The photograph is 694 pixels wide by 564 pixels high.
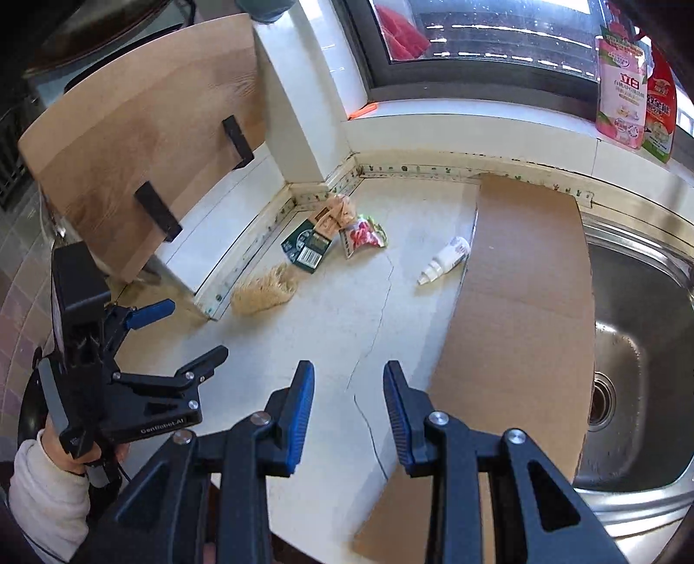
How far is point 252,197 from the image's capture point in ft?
1.305

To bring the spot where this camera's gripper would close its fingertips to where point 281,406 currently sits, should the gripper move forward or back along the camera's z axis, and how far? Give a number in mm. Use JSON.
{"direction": "back", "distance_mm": 44}

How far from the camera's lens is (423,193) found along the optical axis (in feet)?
1.273

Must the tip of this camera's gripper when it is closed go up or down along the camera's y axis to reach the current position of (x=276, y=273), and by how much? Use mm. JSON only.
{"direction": "up", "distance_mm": 66}

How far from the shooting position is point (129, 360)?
38.7 cm

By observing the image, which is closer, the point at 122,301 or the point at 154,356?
the point at 154,356

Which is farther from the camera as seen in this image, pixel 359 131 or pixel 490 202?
pixel 359 131

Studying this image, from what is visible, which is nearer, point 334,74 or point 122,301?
point 334,74

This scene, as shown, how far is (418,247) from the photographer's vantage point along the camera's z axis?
0.325m

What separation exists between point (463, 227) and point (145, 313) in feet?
1.272

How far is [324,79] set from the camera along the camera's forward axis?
331 mm

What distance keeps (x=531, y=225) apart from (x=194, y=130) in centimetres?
43.5

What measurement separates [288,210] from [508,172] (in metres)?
0.389

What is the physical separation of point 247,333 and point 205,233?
0.162 meters

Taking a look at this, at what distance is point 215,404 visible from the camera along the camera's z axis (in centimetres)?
27.8

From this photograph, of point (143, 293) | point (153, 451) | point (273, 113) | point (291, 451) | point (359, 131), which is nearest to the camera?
point (291, 451)

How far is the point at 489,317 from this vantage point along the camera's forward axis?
0.770ft

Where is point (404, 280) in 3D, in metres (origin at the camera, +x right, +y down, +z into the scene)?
(0.065, -0.020, 0.302)

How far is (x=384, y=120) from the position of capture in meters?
0.373

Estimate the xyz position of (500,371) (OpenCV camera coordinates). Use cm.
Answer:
(13.5, 6.5, 20.3)

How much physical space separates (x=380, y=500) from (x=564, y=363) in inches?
8.06

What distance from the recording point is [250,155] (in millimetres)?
315

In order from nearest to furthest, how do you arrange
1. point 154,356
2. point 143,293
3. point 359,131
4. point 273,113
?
point 273,113 → point 154,356 → point 359,131 → point 143,293

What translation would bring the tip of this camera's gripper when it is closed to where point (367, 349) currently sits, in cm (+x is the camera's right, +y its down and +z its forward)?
(1.8, 1.5, 13.7)

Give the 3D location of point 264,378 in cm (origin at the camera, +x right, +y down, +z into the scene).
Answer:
(-9.5, 9.1, 28.1)

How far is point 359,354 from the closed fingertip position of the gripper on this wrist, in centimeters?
13.8

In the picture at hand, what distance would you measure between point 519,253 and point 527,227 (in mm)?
51
